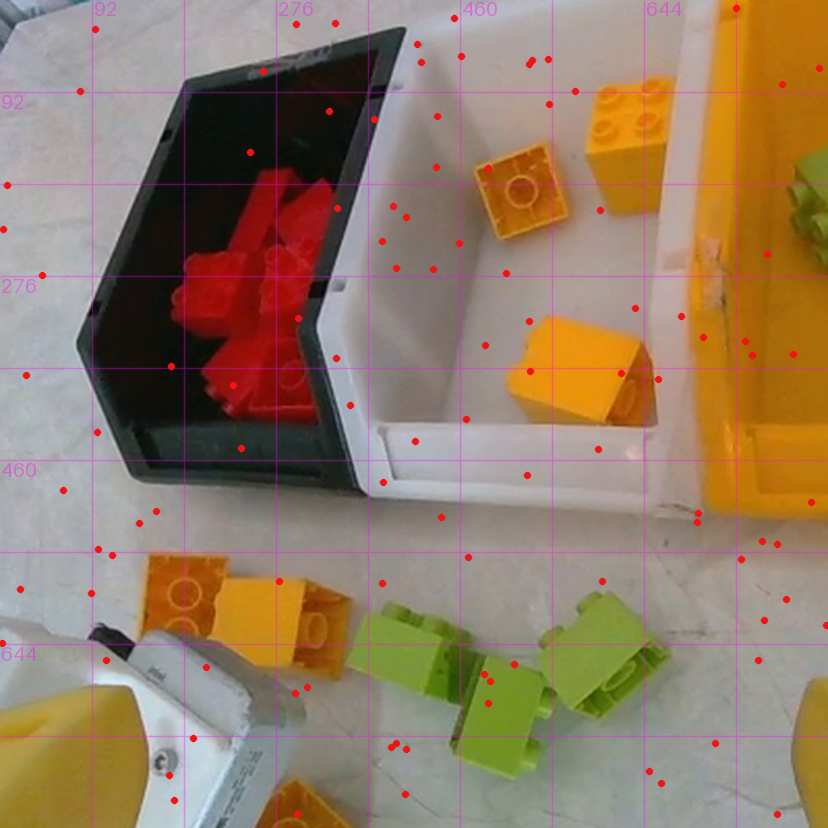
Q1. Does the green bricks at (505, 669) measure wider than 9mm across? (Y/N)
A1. Y

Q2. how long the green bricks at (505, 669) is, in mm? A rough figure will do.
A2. 31mm

